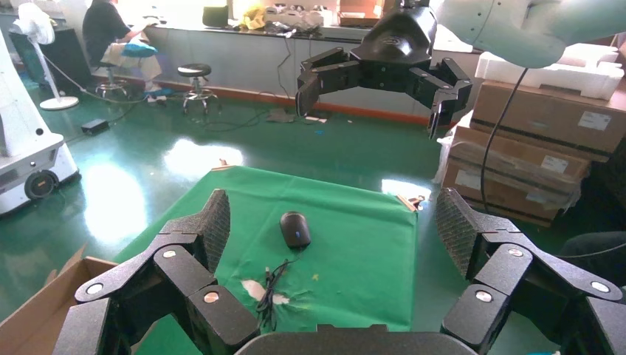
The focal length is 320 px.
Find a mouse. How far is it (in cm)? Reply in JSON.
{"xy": [294, 228], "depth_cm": 69.4}
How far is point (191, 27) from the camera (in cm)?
340.1
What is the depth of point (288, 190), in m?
0.86
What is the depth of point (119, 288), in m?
0.09
